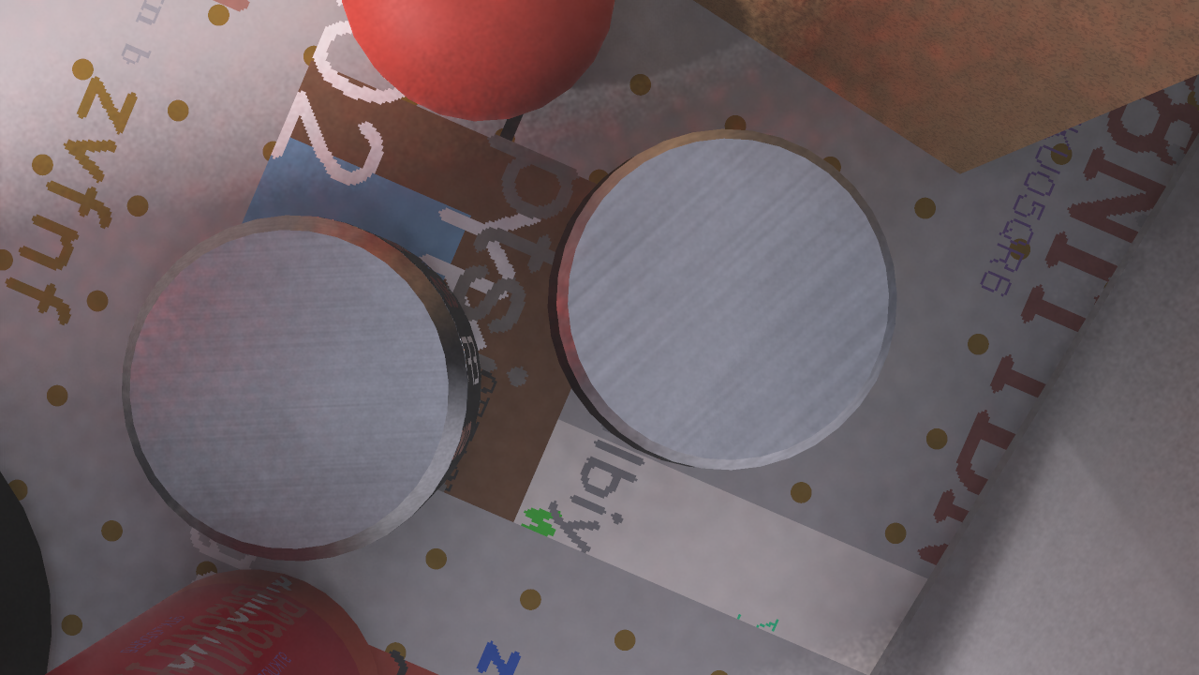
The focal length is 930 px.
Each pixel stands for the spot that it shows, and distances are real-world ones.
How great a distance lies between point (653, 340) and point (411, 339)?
0.087 meters

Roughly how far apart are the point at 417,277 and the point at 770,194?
102 millimetres

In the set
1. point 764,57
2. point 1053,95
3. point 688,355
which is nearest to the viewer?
point 688,355

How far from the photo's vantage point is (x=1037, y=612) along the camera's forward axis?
179 mm

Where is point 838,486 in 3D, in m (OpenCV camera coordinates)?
(0.067, 0.041, 0.261)

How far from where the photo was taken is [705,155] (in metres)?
0.157

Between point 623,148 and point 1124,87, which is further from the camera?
point 623,148

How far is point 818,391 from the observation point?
15.8 centimetres

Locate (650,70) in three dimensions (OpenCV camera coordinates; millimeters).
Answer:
(14, -74, 259)

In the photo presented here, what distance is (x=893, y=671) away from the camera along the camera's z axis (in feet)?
0.795

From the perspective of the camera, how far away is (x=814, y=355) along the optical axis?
15.8cm

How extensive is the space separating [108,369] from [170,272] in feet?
0.171

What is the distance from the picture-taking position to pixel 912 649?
0.237 metres

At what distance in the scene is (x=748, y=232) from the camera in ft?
0.516

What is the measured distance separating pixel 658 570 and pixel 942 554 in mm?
79

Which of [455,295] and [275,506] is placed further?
[455,295]

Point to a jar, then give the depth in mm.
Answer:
(722, 300), 157 mm

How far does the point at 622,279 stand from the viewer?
157 mm
